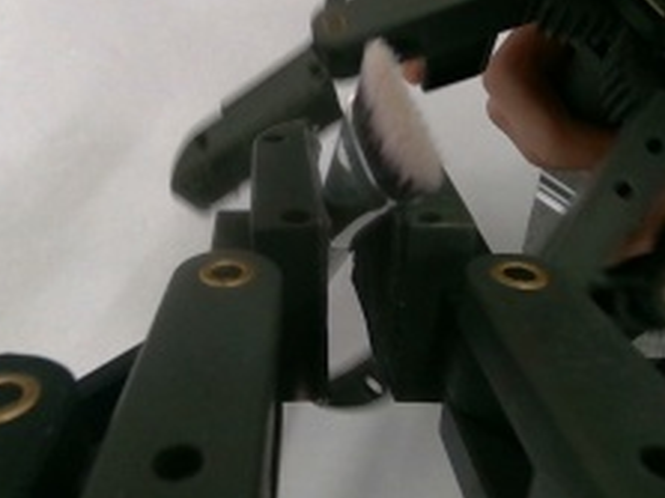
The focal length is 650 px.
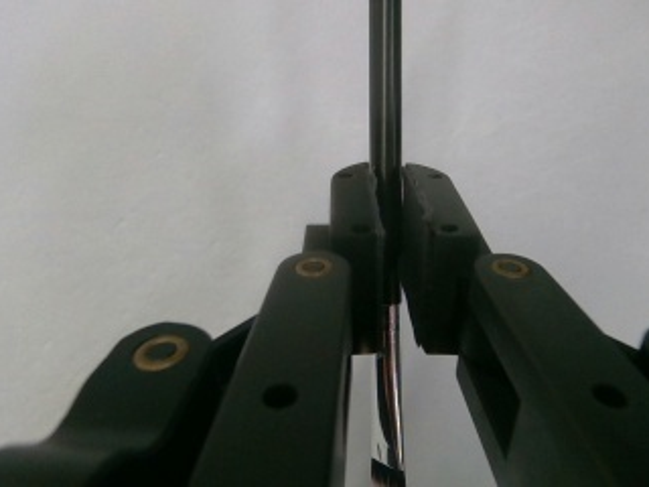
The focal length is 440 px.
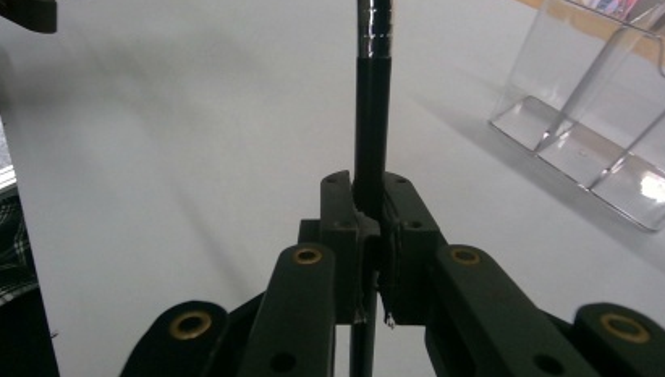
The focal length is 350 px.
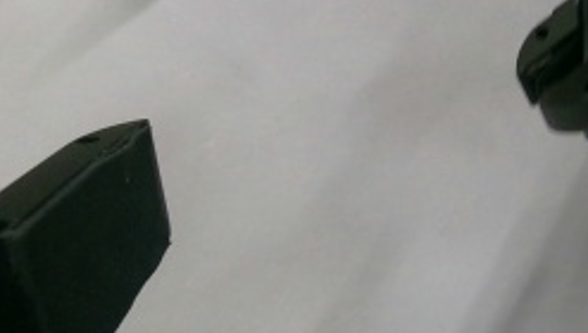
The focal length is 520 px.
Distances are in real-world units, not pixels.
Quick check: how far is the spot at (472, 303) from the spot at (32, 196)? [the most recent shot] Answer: ~162 mm
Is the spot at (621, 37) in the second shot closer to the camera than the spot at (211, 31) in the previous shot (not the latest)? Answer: Yep
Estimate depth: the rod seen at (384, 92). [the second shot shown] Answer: ~110 mm
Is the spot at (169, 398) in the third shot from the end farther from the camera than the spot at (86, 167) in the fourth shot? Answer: Nope
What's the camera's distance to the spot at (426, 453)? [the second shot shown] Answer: ~147 mm
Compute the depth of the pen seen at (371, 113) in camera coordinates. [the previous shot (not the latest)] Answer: ~84 mm
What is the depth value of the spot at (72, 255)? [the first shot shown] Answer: ~203 mm
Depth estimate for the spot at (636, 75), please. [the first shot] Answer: ~135 mm
